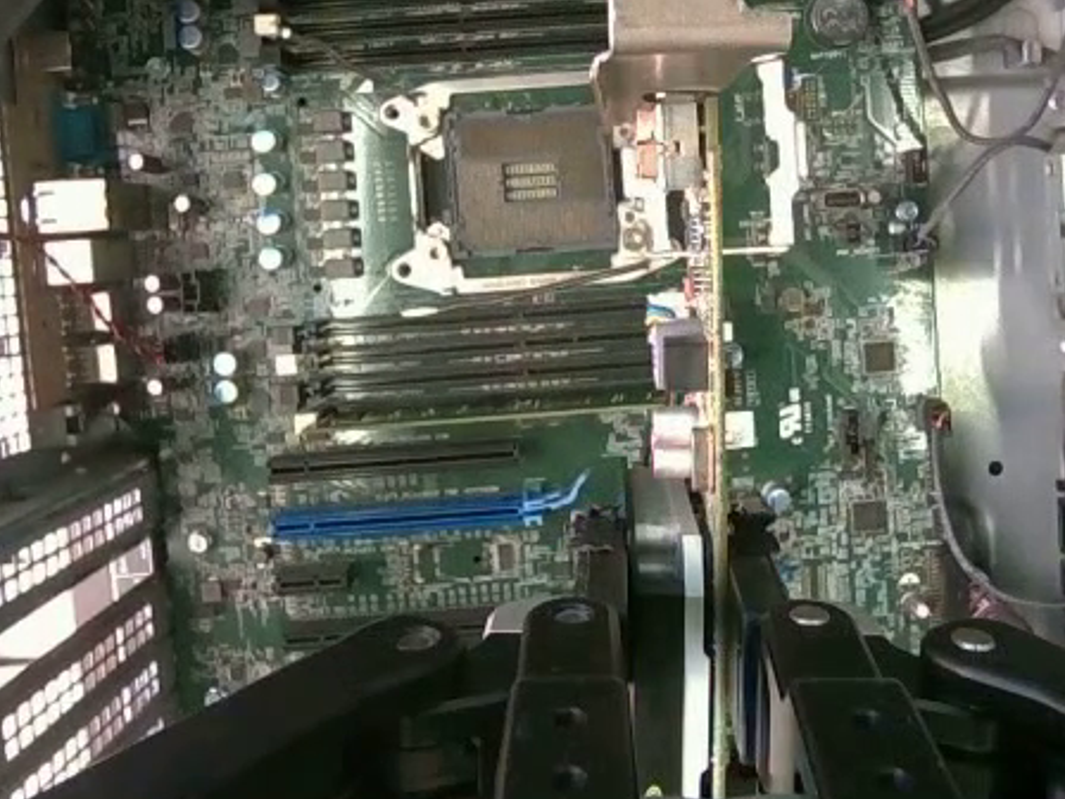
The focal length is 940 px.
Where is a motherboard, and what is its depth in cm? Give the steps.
Pixel: (424, 300)
Opposite edges: (69, 335), (927, 268)
Size in pixels = √((927 − 69)² + (335 − 268)²) = 861 px
Real size ≈ 30.1 cm
Distance from the camera = focal length × real size / size in pixels = 940 × 30.1 / 861 = 32.9 cm
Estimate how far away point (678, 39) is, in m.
0.130
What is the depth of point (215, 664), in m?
0.338
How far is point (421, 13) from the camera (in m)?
0.329
